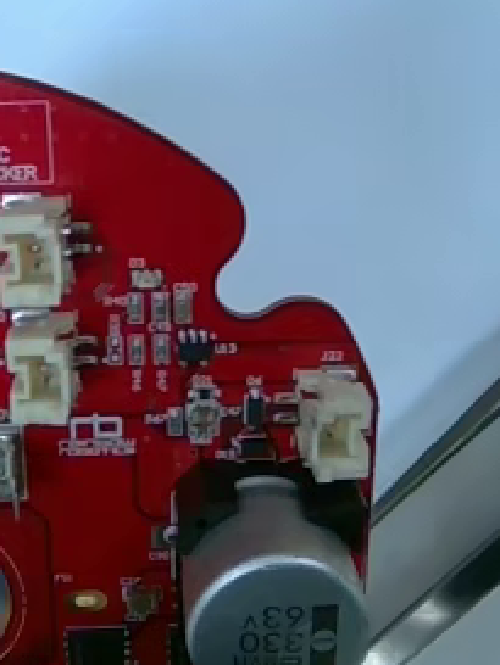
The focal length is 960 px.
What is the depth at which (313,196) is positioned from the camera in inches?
8.71

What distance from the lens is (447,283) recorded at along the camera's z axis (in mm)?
236

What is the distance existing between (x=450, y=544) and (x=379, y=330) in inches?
2.05

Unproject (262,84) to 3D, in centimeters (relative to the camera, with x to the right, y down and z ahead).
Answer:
(0.2, -5.5, 21.1)

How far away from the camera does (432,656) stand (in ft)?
0.887

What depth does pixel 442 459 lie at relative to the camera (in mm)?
242

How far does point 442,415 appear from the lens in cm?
24.6

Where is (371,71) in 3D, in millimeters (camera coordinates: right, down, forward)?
(27, -58, 217)

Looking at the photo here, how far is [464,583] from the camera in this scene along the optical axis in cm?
22.4

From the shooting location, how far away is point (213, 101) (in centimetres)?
20.9

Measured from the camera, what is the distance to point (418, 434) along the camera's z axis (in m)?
0.245

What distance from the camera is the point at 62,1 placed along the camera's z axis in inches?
7.70

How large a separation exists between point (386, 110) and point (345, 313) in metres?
0.047

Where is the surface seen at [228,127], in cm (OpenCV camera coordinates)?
(-0.5, -4.5, 21.2)
